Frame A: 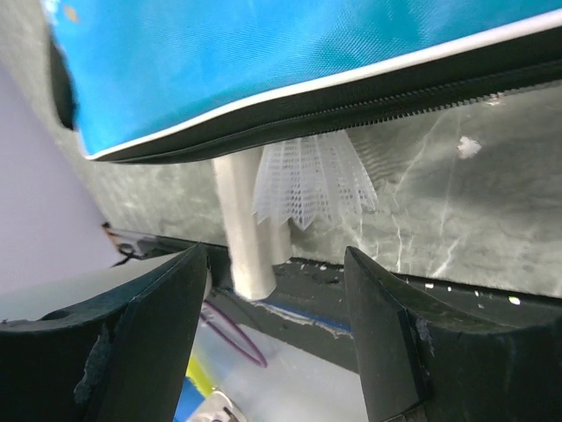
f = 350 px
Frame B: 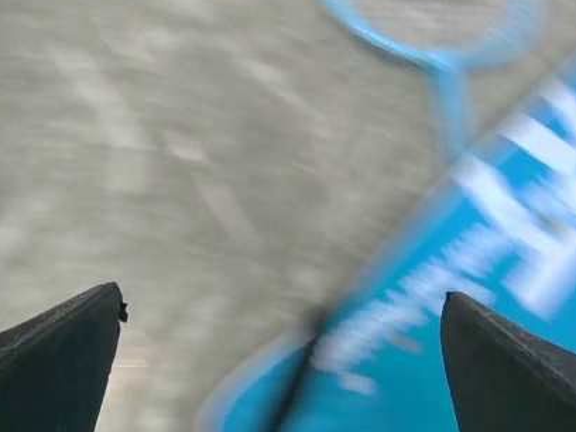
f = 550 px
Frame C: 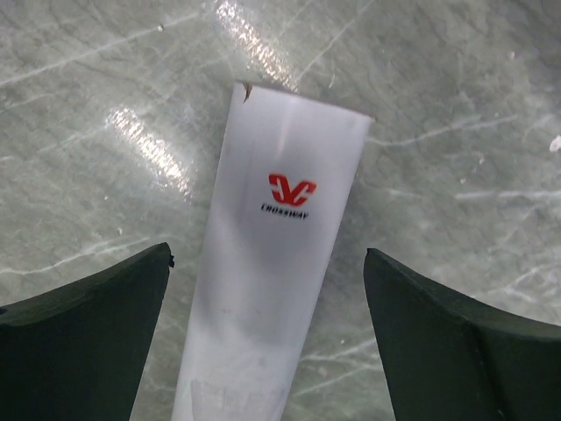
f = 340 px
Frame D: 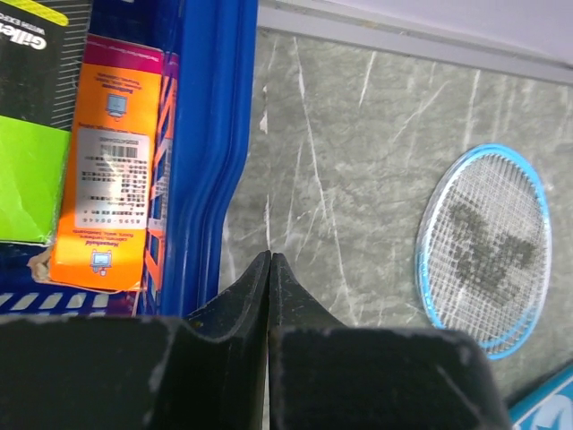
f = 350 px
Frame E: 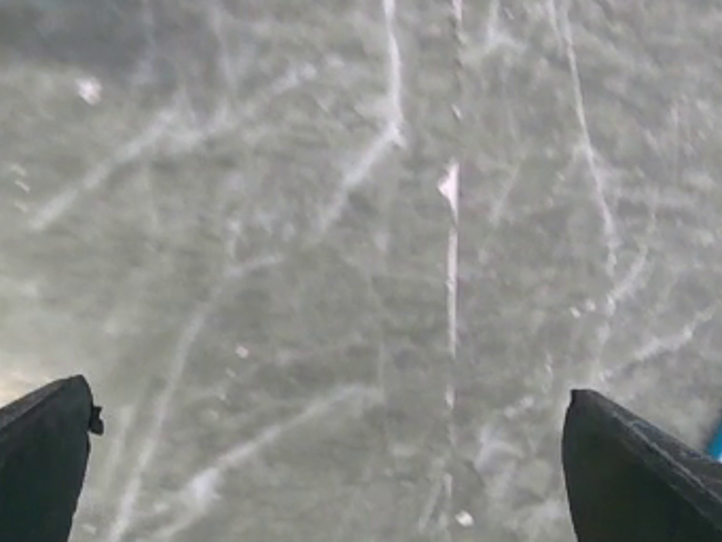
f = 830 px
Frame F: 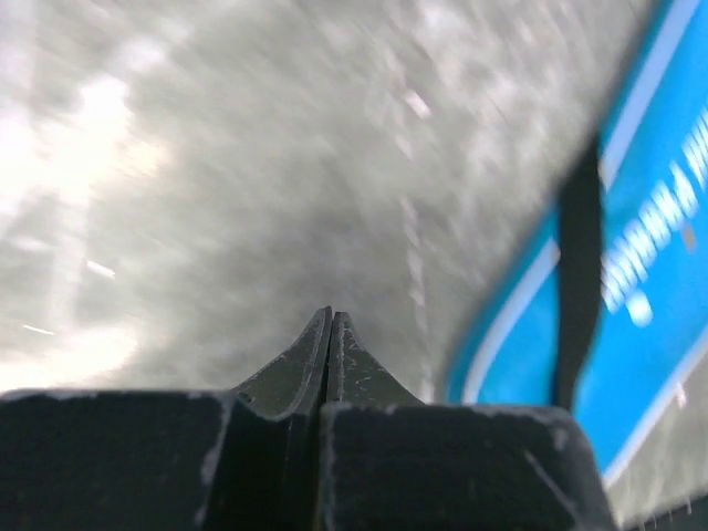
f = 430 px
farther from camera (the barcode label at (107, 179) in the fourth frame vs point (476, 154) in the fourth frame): point (476, 154) in the fourth frame
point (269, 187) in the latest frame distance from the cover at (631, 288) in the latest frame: 16 cm
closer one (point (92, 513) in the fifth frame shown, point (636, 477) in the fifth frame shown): point (636, 477) in the fifth frame shown
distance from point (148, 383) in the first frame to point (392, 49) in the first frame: 10 cm
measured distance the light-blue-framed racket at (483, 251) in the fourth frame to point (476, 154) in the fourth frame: 11 cm
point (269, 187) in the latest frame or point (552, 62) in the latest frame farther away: point (552, 62) in the latest frame
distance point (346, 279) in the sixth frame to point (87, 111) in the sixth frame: 11 cm
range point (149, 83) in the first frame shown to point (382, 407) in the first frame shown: 15 cm
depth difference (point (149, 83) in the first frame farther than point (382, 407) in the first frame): 6 cm
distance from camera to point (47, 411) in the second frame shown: 11 cm
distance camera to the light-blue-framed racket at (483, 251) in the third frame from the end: 40 cm
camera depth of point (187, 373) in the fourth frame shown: 4 cm
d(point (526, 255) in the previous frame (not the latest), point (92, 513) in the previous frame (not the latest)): 24 cm
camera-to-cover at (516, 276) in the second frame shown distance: 36 cm
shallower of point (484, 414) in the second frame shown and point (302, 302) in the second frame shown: point (484, 414) in the second frame shown
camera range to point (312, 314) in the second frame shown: 39 cm
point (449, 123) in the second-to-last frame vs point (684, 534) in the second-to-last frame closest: point (684, 534) in the second-to-last frame
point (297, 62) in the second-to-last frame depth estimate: 41 cm
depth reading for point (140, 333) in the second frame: 37 cm
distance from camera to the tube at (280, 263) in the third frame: 15 cm
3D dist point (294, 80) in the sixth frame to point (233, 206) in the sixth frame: 6 cm
